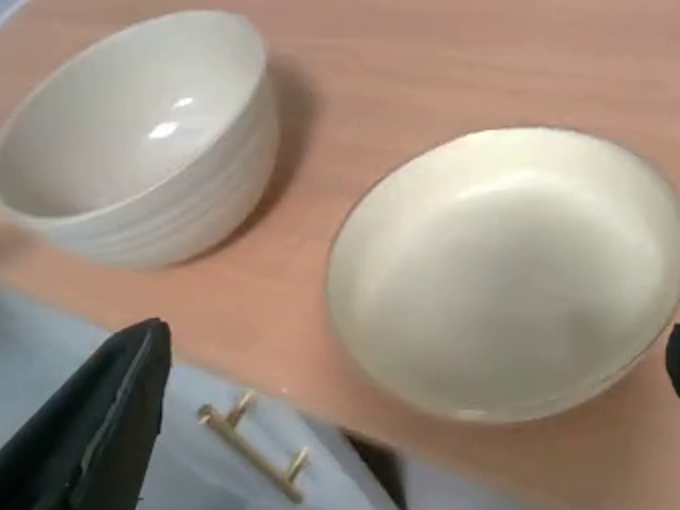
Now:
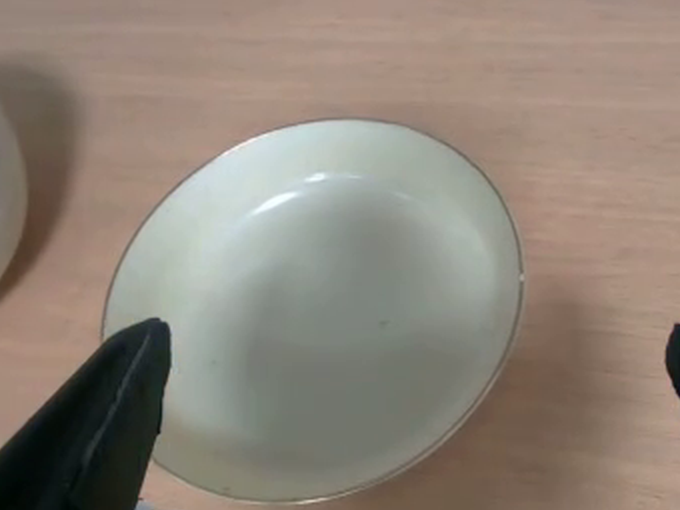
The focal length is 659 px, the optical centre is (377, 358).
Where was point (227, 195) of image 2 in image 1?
[438, 178]
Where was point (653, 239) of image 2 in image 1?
out of view
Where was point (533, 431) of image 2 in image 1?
[677, 402]
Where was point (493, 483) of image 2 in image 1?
[634, 436]
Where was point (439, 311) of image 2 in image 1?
[606, 296]
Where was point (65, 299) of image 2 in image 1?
[289, 245]
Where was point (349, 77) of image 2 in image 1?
[552, 100]
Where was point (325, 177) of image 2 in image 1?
[522, 175]
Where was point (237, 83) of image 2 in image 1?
[452, 96]
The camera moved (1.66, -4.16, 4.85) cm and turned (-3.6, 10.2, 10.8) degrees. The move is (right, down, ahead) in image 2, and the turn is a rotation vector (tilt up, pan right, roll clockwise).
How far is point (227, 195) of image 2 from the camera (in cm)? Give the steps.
In image 1: (438, 178)
Lens distortion: small
Corrected for the turn = (438, 178) rotated by (3.6, -10.2, -10.8) degrees = (281, 135)
Shift in y = 135 - 195 = -60 px
Pixels from centre = 135 - 358 = -223 px
Depth = (focal length · move down - pixels from centre · move ahead) / shift = (659 · (-4.16) - (-223) · 4.85) / (-60) = (-2741.44 - (-1081.55)) / (-60) = -1659.89 / (-60) = 27.7 cm
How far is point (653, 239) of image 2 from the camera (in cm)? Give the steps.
In image 1: out of view, so can't triangulate
Depth ≈ 25.3 cm
